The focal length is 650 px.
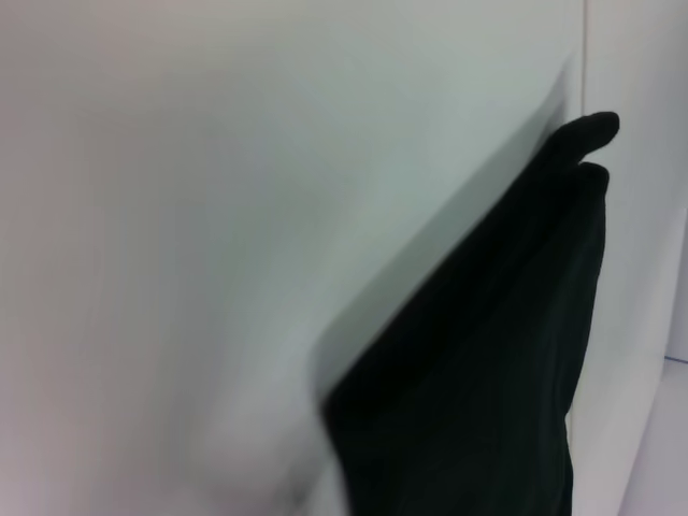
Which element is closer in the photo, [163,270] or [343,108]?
[163,270]

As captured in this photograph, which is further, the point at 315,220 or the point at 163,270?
the point at 315,220

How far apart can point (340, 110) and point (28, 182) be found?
8.4cm

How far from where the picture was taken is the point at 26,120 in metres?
0.10

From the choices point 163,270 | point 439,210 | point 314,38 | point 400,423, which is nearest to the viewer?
point 163,270

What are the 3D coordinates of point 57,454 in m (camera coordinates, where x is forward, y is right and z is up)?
(0.110, -0.046, -0.032)

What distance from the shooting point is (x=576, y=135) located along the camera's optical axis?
12.18 inches

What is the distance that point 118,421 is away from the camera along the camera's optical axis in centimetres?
12.0

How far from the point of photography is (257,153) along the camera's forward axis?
13.9 cm

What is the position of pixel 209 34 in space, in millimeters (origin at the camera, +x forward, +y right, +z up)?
(121, -23, 42)

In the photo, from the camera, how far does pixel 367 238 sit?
0.19 meters

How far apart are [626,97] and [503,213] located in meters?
0.24

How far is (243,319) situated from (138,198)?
1.63 inches

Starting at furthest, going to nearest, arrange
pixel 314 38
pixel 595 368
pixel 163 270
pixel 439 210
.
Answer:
pixel 595 368
pixel 439 210
pixel 314 38
pixel 163 270

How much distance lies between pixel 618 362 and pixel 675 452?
0.51 metres

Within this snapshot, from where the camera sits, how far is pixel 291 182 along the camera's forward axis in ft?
0.49

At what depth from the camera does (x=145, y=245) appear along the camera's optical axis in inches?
4.62

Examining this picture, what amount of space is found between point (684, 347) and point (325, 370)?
1.16 m

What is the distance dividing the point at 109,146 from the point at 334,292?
83mm

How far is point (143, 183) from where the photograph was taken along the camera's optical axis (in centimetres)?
11.4

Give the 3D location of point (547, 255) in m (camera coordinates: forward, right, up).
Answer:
(0.256, 0.082, 0.003)

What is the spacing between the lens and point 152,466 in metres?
0.13

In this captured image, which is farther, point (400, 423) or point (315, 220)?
point (400, 423)
